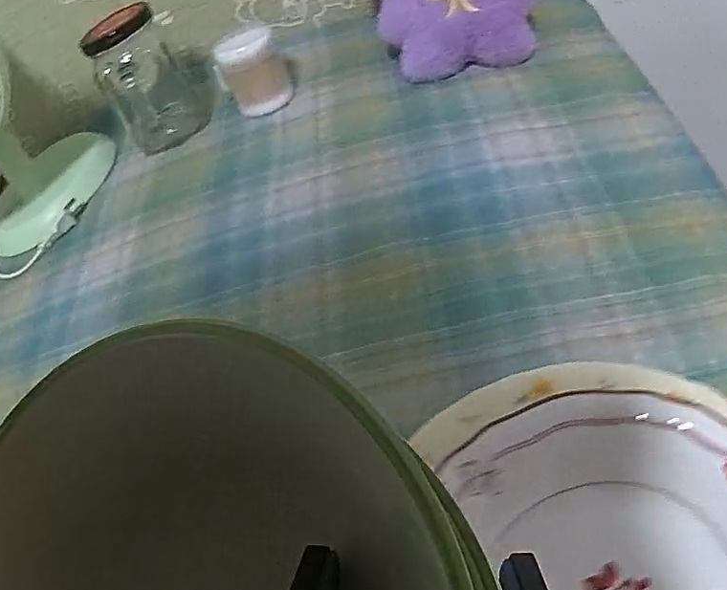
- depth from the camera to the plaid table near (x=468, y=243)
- Roughly 0.368 meters from the viewpoint.
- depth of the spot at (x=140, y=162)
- Roughly 0.560 meters from the viewpoint.
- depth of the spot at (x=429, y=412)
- Roughly 0.303 meters from the viewpoint.
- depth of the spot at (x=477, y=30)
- Roughly 0.462 meters from the viewpoint.
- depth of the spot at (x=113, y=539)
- Roughly 0.121 meters from the viewpoint.
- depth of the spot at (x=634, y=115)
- Roughly 0.411 meters from the viewpoint.
